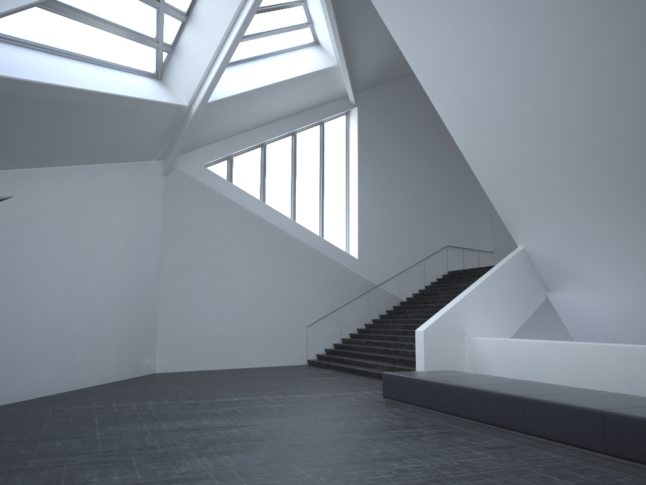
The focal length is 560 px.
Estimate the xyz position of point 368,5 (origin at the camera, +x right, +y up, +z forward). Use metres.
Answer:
(1.34, 7.02, 16.57)

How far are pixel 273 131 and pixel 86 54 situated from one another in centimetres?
802

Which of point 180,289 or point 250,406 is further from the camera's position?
point 180,289

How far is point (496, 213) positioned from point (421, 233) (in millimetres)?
5158

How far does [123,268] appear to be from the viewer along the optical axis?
1375 centimetres

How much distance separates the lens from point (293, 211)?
19.6m

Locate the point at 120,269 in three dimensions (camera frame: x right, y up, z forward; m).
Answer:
(-4.92, -0.65, 13.57)

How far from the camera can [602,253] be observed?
14.1m

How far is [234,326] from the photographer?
17.1 m

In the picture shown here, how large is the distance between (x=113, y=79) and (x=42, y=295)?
4.67 m

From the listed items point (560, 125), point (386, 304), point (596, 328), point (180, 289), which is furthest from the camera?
point (386, 304)

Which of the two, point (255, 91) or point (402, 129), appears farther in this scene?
point (402, 129)

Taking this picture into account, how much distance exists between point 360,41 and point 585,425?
14913 mm

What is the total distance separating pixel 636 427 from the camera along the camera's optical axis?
5417 mm

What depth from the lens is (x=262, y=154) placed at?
750 inches

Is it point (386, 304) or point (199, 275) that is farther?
point (386, 304)

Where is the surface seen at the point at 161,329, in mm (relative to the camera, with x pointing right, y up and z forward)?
(-4512, -2436, 15601)

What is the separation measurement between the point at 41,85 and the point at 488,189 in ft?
37.4

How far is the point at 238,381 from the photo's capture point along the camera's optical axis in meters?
13.5

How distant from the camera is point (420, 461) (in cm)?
594

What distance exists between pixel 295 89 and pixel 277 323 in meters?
7.51

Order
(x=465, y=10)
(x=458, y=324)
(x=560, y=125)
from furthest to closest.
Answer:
1. (x=458, y=324)
2. (x=560, y=125)
3. (x=465, y=10)

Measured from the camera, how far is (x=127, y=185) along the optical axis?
14.0m
